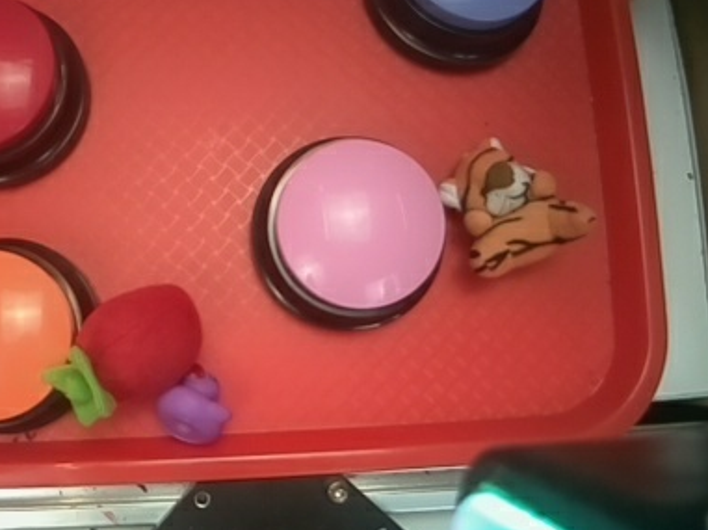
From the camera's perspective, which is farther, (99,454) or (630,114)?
(630,114)

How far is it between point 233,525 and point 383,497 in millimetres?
72

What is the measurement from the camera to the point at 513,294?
1.021 ft

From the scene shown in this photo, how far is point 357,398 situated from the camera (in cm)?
29.1

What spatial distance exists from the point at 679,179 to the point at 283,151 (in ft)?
0.676

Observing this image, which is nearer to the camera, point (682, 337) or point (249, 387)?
point (249, 387)

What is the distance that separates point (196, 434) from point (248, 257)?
8.6 centimetres

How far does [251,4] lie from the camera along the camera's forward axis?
0.305 m

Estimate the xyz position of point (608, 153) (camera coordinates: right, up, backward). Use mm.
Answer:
(124, 54, -326)

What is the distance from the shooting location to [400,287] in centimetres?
26.9

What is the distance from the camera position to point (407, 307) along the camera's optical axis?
279mm

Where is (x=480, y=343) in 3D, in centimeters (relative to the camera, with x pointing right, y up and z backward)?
(6.0, -3.7, -30.5)

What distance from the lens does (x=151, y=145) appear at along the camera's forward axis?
28.7cm

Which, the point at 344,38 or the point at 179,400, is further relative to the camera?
the point at 344,38

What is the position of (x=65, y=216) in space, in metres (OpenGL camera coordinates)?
(-0.135, 0.025, -0.276)

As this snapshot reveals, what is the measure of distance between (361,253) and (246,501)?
4.71 inches

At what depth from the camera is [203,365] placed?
27.8 centimetres

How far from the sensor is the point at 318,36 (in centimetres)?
30.9

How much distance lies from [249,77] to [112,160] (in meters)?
0.078

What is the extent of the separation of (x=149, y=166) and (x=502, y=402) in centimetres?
20.3

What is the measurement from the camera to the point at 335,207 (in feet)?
0.875
